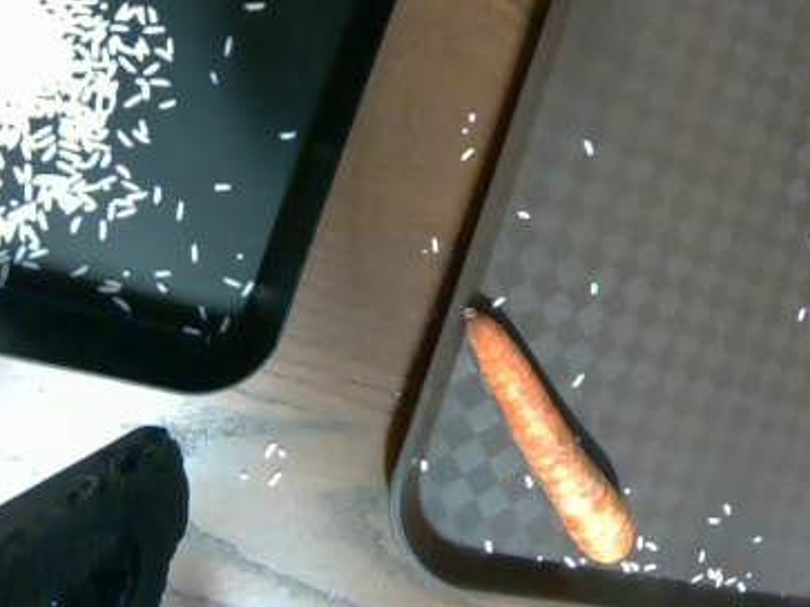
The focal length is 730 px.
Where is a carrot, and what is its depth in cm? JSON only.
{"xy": [576, 487], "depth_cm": 29.9}
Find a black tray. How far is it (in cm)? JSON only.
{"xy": [775, 25], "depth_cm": 34.6}
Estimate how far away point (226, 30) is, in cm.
26.0
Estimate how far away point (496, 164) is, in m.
0.301
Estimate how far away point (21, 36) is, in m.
0.238
